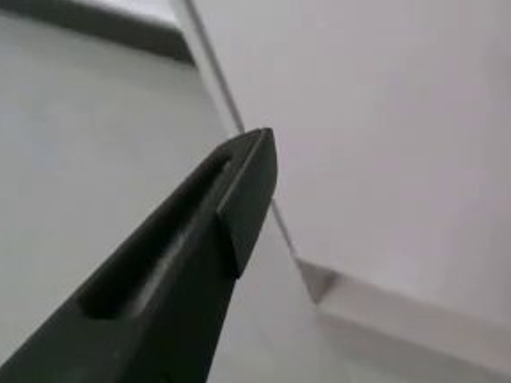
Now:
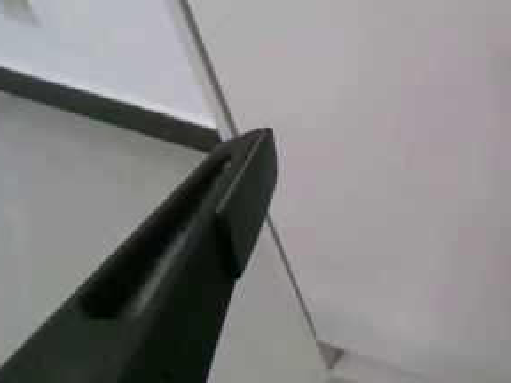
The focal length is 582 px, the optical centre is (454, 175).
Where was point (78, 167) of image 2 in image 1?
[24, 77]
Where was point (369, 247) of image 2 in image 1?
[351, 60]
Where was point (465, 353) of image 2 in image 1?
[488, 255]
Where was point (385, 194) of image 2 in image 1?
out of view
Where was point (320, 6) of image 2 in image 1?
out of view
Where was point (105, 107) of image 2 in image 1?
[55, 7]
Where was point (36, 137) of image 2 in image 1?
out of view
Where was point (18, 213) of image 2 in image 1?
out of view
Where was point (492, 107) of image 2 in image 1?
out of view
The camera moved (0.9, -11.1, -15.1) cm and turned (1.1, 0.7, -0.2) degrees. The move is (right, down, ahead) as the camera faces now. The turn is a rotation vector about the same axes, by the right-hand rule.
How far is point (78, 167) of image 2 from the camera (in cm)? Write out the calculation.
Match in image 1: (24, 77)
Lens distortion: small
Without the rotation = (24, 77) rotated by (-1.1, -0.7, 0.2) degrees = (15, 86)
Disparity in y = 86 - 167 = -81 px
Pixels from centre = 86 - 175 = -89 px
Depth = (focal length · move down - pixels from centre · move ahead) / disparity = (582 · (-11.1) - (-89) · (-15.1)) / (-81) = (-6460.2 - 1343.9) / (-81) = -7804.1 / (-81) = 96.3 cm
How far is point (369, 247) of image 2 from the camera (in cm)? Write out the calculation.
Match in image 1: (351, 60)
Lens distortion: small
Without the rotation = (351, 60) rotated by (-1.1, -0.7, 0.2) degrees = (344, 71)
Disparity in y = 71 - 247 = -176 px
Pixels from centre = 71 - 175 = -104 px
Depth = (focal length · move down - pixels from centre · move ahead) / disparity = (582 · (-11.1) - (-104) · (-15.1)) / (-176) = (-6460.2 - 1570.4) / (-176) = -8030.6 / (-176) = 45.6 cm
